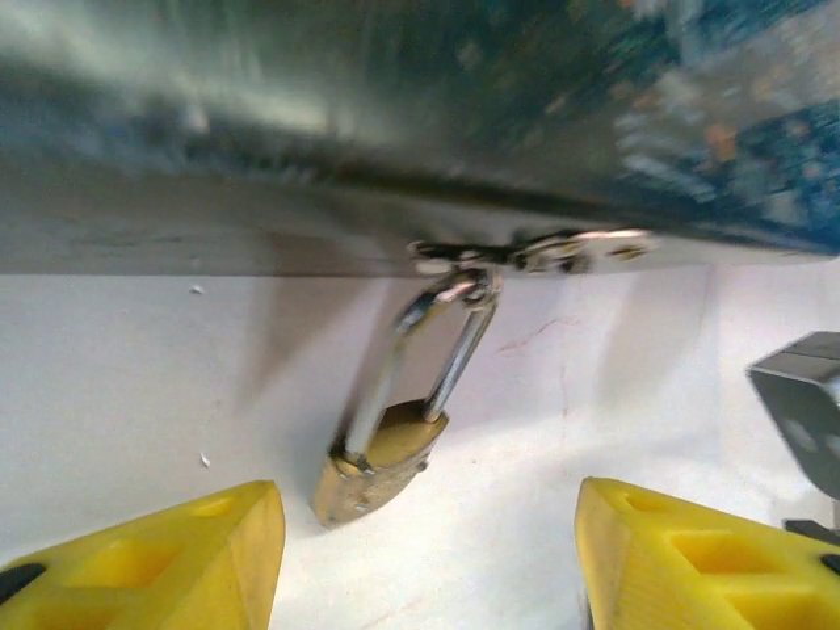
<question>What's the approach-axis offset to the padlock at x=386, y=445 from the fingertips in cm? Digits only.</question>
<answer>1.7</answer>
<question>Which way is the padlock from the fingertips, left or right, and how far in cm? Digits only. Count right as positive.</question>
<answer>-0.9</answer>
